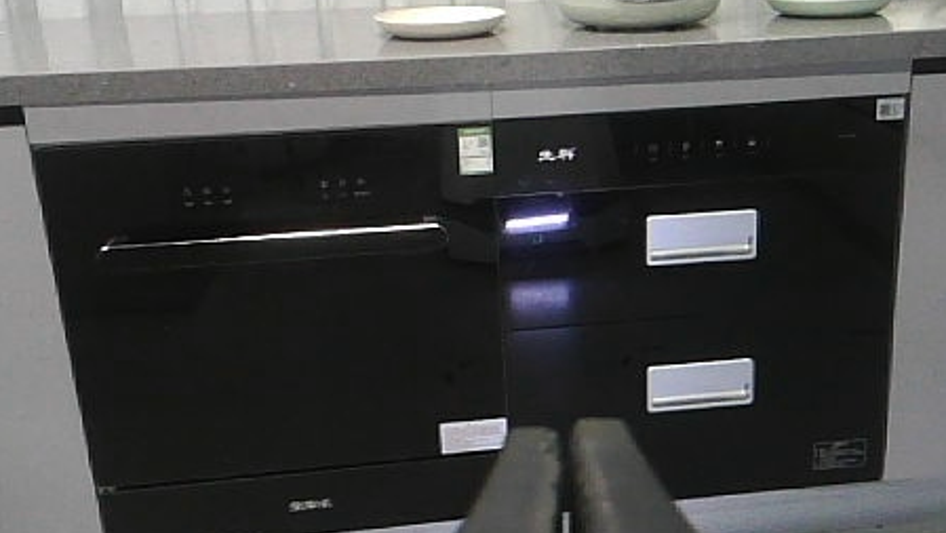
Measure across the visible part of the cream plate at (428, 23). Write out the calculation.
Physical size ≈ 17.1 cm
Edges: (380, 23), (498, 23)
Size in pixels = 498 − 380 = 118 px
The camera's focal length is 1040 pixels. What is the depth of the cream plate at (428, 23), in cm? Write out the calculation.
Distance from the camera = focal length × physical size / size in pixels = 1040 × 17.1 / 118 = 150.7 cm
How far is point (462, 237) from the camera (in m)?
1.46
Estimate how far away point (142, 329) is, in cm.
143.1
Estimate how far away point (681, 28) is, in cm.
154.1
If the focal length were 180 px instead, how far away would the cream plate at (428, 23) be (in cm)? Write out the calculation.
Distance from the camera = focal length × physical size / size in pixels = 180 × 17.1 / 118 = 26.1 cm
